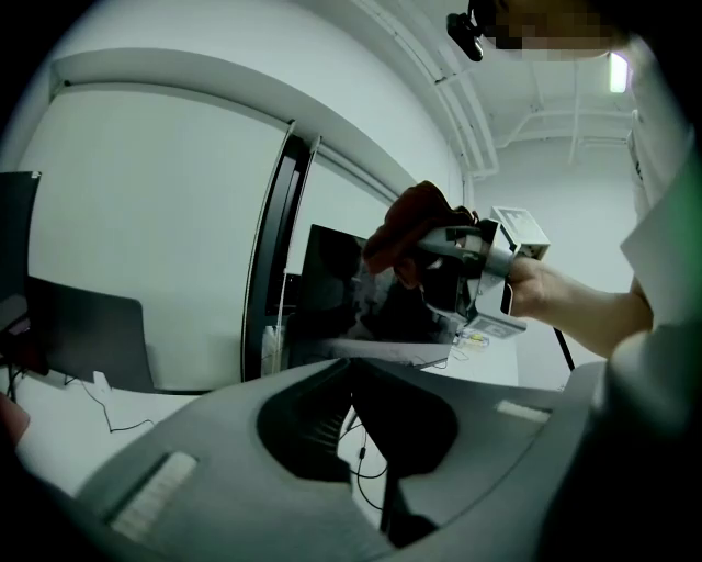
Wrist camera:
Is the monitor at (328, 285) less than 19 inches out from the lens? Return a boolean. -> true
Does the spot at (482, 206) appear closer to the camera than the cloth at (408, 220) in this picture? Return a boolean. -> false
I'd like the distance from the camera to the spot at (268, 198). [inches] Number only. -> 24.3
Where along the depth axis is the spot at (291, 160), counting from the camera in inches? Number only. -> 25.7
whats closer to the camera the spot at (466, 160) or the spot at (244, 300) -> spot at (244, 300)
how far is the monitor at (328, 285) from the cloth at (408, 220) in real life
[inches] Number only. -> 8.0
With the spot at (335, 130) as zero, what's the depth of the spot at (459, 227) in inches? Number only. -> -16.7
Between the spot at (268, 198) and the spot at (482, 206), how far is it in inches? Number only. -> 97.1
